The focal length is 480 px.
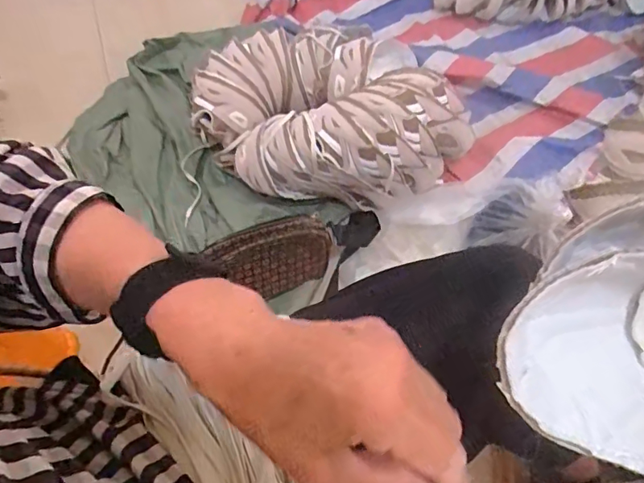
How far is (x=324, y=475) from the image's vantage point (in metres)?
0.204

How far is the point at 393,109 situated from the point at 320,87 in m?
0.201

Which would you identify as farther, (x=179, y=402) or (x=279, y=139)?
(x=279, y=139)

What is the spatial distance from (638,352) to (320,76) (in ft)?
2.772

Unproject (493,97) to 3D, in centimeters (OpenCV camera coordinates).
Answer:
(39.8, -33.5, 113.0)

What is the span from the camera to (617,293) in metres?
0.241

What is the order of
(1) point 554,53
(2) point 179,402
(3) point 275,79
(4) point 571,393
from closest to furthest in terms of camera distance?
(4) point 571,393 < (2) point 179,402 < (3) point 275,79 < (1) point 554,53

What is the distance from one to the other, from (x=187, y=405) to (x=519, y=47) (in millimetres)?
1282

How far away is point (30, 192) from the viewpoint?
0.863 feet

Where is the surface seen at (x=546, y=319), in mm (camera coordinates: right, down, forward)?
(113, 39, 243)

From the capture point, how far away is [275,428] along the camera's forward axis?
0.206 meters

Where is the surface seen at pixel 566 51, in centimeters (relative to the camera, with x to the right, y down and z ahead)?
(63.1, -49.0, 125.3)

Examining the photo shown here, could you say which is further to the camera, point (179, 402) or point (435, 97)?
point (435, 97)

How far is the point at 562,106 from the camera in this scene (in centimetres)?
108.2

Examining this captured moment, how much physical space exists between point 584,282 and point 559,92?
3.550 feet

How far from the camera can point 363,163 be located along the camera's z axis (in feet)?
2.747

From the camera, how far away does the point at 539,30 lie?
4.227 feet

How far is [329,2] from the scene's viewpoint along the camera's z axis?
1.332 metres

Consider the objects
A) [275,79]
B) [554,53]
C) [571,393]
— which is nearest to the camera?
[571,393]

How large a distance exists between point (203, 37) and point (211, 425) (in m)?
1.185

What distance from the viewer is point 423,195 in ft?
3.001

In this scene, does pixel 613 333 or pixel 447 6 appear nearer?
pixel 613 333

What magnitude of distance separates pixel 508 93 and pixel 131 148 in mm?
852
